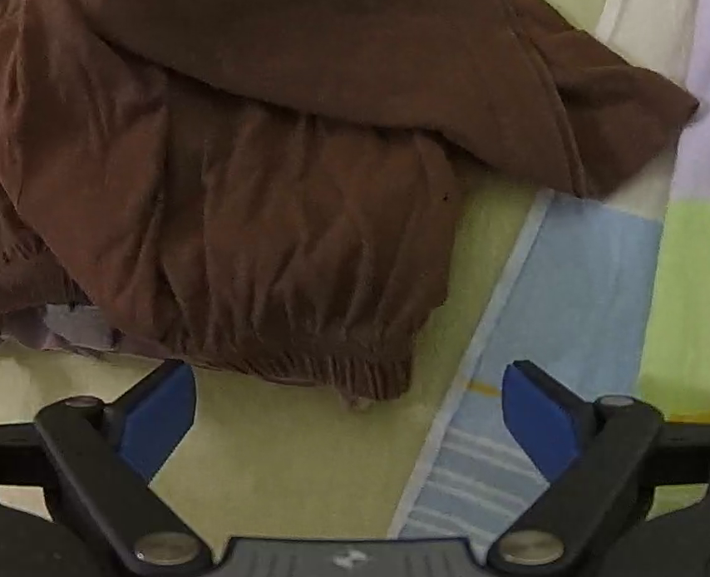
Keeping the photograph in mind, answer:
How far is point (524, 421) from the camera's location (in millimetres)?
115

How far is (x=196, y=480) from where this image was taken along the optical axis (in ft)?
0.84

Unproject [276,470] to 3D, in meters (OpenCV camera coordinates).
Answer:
(-0.031, 0.073, 0.239)

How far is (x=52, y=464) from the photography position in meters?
0.08

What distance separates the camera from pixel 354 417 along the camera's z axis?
0.761 feet

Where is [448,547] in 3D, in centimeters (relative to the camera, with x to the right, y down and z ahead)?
(1.0, 2.7, 6.0)

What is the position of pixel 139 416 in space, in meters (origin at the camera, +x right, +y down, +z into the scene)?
(-0.036, 0.022, 0.099)

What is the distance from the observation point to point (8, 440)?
8.1cm

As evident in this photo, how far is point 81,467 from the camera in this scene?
0.07 m

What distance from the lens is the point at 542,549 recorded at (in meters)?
0.06

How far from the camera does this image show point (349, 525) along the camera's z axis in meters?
0.22

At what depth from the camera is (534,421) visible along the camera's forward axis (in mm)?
109
